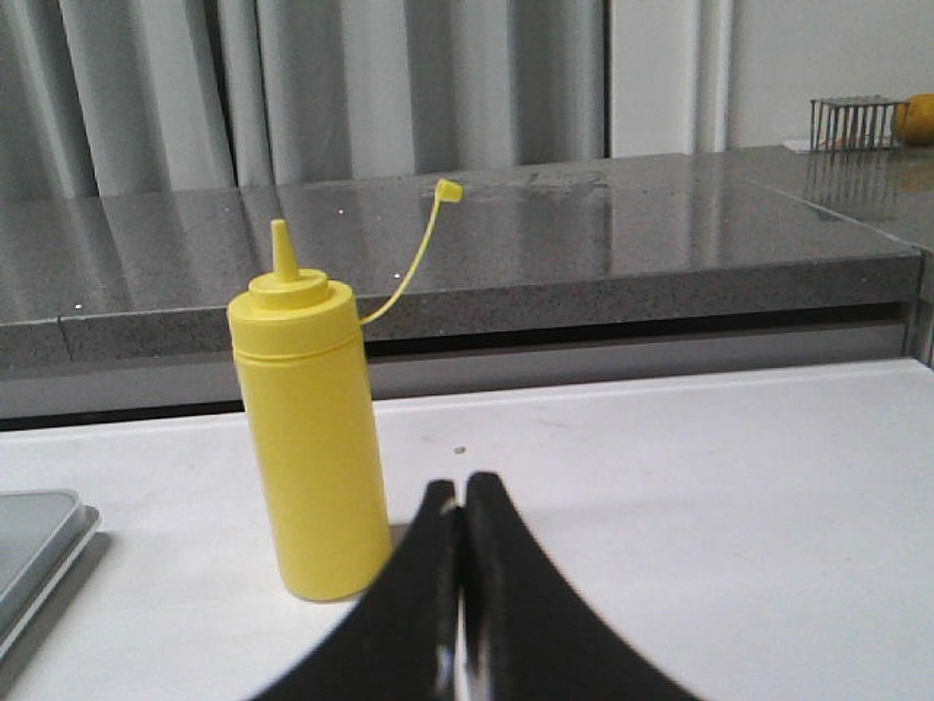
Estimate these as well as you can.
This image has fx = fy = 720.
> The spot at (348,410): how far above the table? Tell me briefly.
It's 4.7in up.
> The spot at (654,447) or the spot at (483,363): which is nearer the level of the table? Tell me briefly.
It's the spot at (654,447).
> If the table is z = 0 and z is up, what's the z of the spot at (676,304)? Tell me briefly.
Its height is 2.5in.
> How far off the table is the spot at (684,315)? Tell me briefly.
Its height is 2.1in.
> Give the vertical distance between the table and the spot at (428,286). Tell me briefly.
It's 3.6in up.
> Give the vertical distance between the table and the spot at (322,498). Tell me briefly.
It's 3.1in up.
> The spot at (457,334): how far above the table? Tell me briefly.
It's 2.2in up.
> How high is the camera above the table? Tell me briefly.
It's 11.3in up.
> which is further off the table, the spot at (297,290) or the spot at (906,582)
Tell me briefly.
It's the spot at (297,290).
